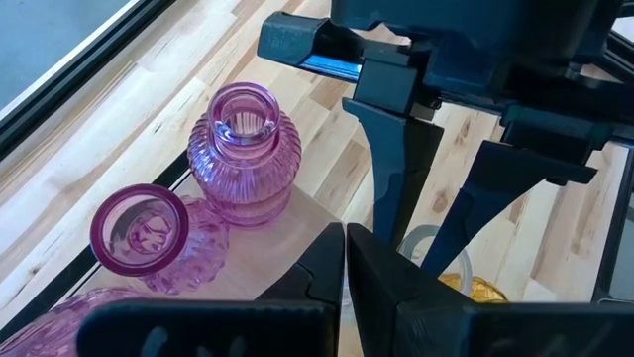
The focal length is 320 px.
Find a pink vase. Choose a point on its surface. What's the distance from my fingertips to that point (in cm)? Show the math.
Where the fingertips would meet: pixel (348, 237), depth ≈ 11.0 cm
Pink vase: pixel (245, 148), depth ≈ 14.2 cm
Forward = object depth - fingertip depth = 14.2 - 11.0 = 3.2 cm
Right of the fingertips ≈ -4.3 cm
Down from the fingertips ≈ -3.4 cm
Straight-line distance = √(forward² + right² + down²) = √(3.2² + (-4.3)² + (-3.4)²) = 6.3 cm
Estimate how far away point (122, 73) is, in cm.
41.1
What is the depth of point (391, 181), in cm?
13.3
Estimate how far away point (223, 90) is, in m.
0.139
